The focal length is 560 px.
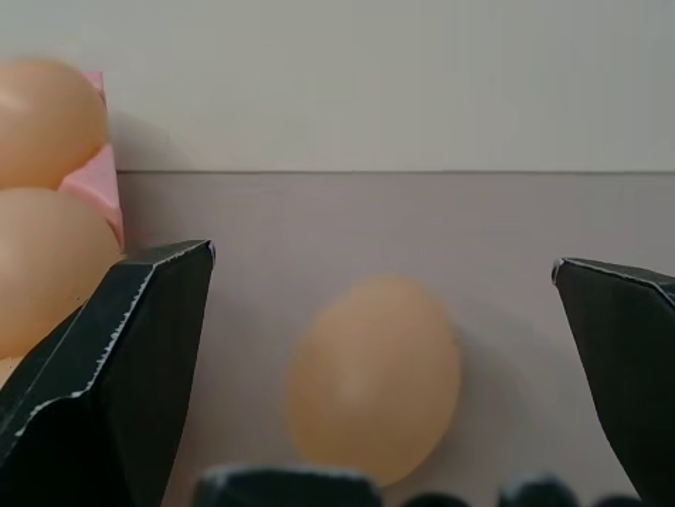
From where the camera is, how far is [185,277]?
0.272ft

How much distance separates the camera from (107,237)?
128mm

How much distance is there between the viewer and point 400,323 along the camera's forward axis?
0.403 feet

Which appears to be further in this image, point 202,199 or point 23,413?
point 202,199

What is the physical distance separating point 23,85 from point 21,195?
3.7 centimetres

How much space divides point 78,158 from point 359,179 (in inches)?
3.41

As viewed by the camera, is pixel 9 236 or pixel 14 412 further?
pixel 9 236

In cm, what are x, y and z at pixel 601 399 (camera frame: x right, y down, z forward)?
(4.1, 2.3, 8.6)

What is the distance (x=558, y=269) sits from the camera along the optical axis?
102mm

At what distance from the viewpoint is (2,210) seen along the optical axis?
122 mm

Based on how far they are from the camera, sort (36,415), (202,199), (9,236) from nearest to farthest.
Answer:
(36,415), (9,236), (202,199)

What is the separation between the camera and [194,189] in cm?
17.8

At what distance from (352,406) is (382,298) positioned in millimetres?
24

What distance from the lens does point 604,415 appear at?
8.6cm

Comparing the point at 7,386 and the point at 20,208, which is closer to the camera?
the point at 7,386

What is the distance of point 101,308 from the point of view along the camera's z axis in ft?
0.22

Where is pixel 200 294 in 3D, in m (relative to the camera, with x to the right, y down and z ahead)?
(-0.022, 0.007, 0.092)

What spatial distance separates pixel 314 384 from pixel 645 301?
2.75 inches

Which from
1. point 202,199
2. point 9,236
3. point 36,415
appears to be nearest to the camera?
point 36,415

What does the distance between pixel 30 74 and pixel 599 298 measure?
146 millimetres

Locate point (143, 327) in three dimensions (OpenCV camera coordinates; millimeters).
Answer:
(-23, 9, 67)

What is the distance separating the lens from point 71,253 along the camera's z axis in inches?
4.70
